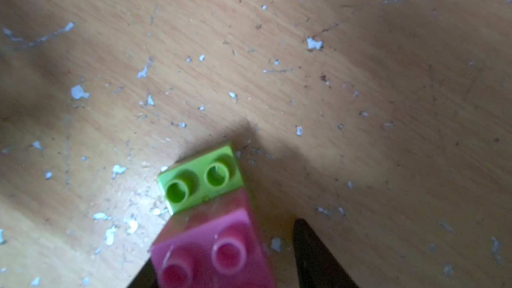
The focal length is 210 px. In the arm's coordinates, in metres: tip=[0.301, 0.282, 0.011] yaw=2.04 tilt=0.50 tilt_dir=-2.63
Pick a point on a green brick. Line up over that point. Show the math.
Green brick: pixel (201, 178)
Where the gripper would land: (234, 232)
Gap right in the image: about -0.012 m
Gap up in the image: about 0.026 m
Image right, in the arm's axes = (cos(yaw), sin(yaw)) = (cos(2.04), sin(2.04)) = (-0.452, 0.892)
Image up, in the arm's axes = (-sin(yaw), cos(yaw)) = (-0.892, -0.452)
Move = gap right * image right + gap up * image up = -0.012 * (-0.452, 0.892) + 0.026 * (-0.892, -0.452) = (-0.018, -0.022) m
New position = tip + move = (0.301, 0.282) + (-0.018, -0.022) = (0.283, 0.260) m
Length of the move = sqrt((-0.018)^2 + (-0.022)^2) = 0.028 m
Lined up before moving (within 0.02 m)? 0.028 >= 0.02, so no
